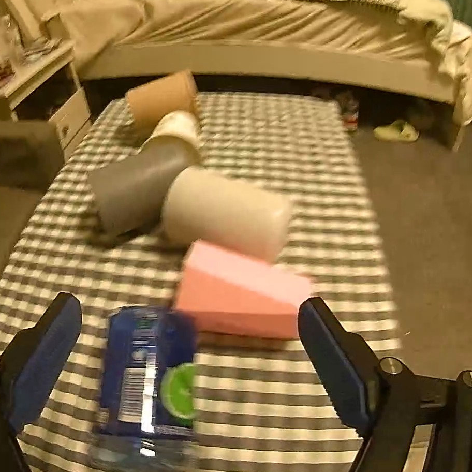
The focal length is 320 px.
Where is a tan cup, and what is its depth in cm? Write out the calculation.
Location: (160, 97)
Edge pixels: (132, 116), (196, 91)
Span in pixels = sqrt((196 - 132)**2 + (116 - 91)**2) = 69 px
Actual span ~ 8.9 cm
Distance from the camera = focal length * actual span / span in pixels = 320 * 8.9 / 69 = 41.3 cm
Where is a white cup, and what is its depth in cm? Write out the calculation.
Location: (244, 218)
Edge pixels: (165, 201), (287, 225)
Span in pixels = sqrt((287 - 165)**2 + (225 - 201)**2) = 124 px
Actual span ~ 10.4 cm
Distance from the camera = focal length * actual span / span in pixels = 320 * 10.4 / 124 = 26.8 cm
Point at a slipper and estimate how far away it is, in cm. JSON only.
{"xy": [399, 131], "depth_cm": 123.3}
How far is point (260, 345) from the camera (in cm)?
23.8
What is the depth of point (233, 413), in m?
0.202
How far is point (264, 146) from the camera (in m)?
0.414
